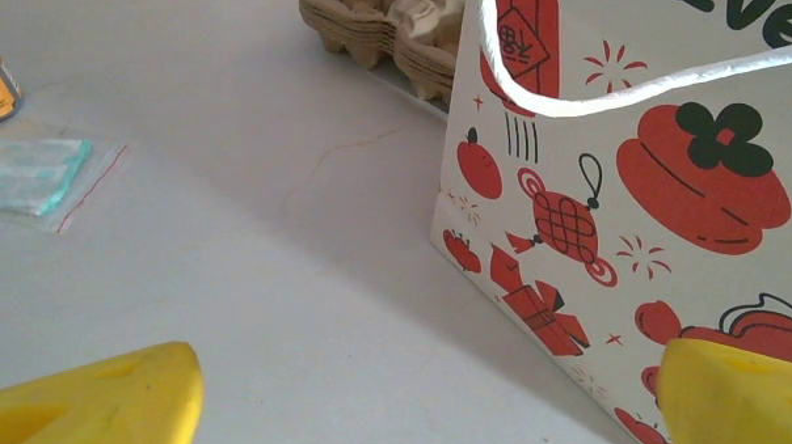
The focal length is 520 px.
To bring the tool in line with the bag at (633, 203), nudge it right.
Along the tool axis, the bag at (633, 203) sits beyond the tool tip by eleven centimetres.
